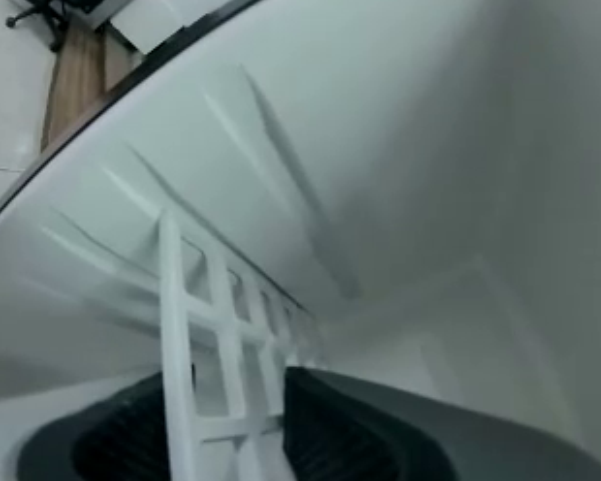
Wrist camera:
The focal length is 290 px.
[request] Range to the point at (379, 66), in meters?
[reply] roughly 0.08 m
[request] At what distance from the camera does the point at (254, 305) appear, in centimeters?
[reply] roughly 13 cm
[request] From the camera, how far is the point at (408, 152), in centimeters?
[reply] roughly 11 cm
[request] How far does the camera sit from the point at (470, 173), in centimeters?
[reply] roughly 14 cm
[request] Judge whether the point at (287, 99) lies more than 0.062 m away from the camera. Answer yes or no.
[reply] yes
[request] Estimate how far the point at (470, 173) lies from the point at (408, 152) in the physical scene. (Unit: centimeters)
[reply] roughly 6 cm
